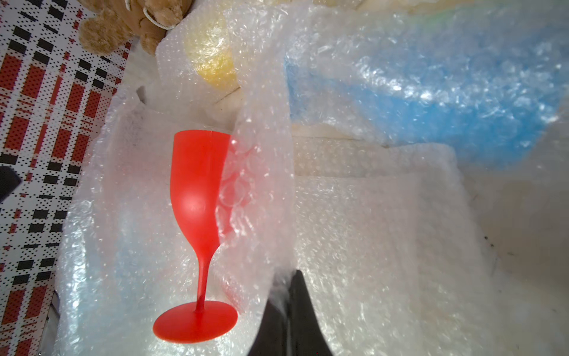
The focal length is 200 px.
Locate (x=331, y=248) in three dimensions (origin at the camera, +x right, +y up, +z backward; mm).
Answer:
(42, -62, -181)

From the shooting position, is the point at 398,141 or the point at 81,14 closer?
the point at 398,141

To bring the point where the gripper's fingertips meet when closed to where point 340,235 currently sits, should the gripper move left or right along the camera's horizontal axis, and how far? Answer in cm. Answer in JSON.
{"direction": "right", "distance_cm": 4.9}

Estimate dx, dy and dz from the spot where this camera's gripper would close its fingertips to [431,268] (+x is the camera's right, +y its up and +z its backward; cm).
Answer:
(10.7, -1.4, -5.2)

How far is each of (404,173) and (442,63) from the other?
0.08 metres

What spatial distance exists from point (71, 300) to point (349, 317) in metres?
0.33

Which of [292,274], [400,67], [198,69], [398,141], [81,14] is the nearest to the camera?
[292,274]

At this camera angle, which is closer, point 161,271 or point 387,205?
point 387,205

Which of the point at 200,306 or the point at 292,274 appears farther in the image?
the point at 200,306

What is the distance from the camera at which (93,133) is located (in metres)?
0.56

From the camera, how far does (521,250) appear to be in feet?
0.43

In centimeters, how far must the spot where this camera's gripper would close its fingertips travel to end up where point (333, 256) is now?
9.6

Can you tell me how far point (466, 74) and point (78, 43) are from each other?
0.81 metres

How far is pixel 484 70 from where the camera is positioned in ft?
0.32

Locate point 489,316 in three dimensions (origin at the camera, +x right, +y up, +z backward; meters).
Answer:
(0.133, -0.086, -0.130)

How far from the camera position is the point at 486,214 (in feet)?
0.45

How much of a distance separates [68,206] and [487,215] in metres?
0.82

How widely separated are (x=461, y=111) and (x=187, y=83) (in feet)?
0.90

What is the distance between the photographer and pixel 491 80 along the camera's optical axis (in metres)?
0.10

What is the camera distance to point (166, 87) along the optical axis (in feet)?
0.88

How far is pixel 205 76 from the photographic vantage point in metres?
0.24

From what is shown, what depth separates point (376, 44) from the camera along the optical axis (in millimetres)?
111

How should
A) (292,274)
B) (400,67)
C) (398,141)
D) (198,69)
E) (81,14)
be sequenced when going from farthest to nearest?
(81,14), (198,69), (398,141), (400,67), (292,274)

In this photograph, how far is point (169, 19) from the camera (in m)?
0.40

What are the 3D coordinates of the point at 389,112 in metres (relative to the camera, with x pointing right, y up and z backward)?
(0.072, 0.041, -0.139)

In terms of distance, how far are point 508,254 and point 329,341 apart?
0.14 meters

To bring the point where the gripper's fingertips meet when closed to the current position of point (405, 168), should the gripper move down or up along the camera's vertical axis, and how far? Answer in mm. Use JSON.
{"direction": "up", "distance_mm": 56}
